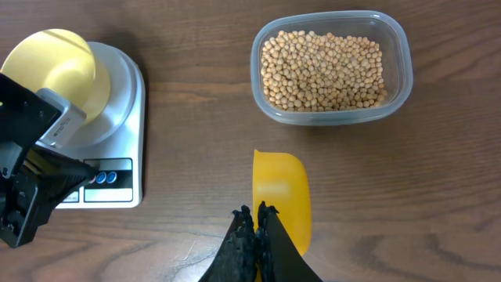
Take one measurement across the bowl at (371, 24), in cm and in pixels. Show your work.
True size: about 16.0 cm
Edge pixels: (251, 73), (411, 63)
Apparent size = sqrt((411 - 251)^2 + (73 - 63)^2) = 160 px
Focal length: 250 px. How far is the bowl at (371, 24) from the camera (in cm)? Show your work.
Depth = focal length * true size / apparent size = 250 * 16.0 / 160 = 25.0 cm
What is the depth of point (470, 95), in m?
0.312
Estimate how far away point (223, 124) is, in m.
0.336
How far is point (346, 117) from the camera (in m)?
0.249
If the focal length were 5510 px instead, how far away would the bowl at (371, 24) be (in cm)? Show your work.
Depth = focal length * true size / apparent size = 5510 * 16.0 / 160 = 551.0 cm
